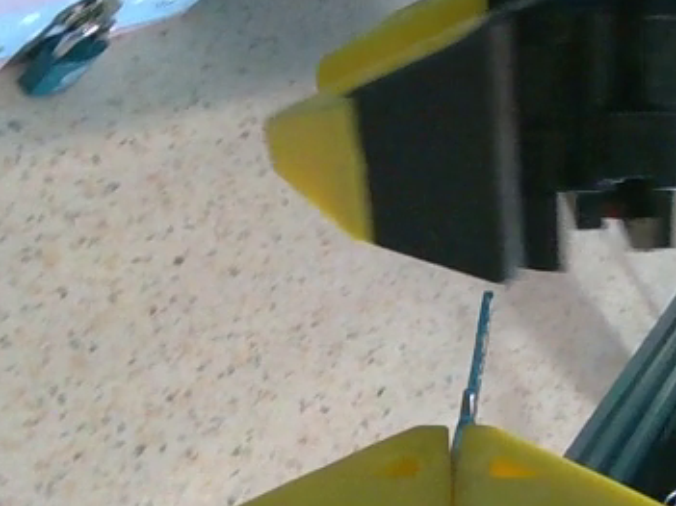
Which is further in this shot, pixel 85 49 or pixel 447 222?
pixel 85 49

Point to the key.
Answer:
(476, 356)

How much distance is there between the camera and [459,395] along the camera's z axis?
1.255ft

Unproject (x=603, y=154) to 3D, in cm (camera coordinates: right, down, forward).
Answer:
(5.8, -2.1, 15.6)

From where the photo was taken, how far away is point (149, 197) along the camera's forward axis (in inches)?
11.81

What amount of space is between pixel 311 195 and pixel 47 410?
0.418ft

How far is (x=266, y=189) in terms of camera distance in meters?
0.339

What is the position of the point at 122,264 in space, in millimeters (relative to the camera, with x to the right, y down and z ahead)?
(-77, 3, 285)

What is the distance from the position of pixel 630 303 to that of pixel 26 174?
1.378ft

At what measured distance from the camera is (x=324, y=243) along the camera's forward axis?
352 mm

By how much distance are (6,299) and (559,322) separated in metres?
0.322

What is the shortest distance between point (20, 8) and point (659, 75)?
177 millimetres

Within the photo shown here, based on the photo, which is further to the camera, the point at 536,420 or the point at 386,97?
the point at 536,420

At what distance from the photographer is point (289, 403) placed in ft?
1.033

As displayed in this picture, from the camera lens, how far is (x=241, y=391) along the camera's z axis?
0.990 ft

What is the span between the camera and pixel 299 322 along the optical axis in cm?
33.0

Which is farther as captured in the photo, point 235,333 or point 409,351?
point 409,351

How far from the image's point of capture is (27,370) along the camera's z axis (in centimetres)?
25.4
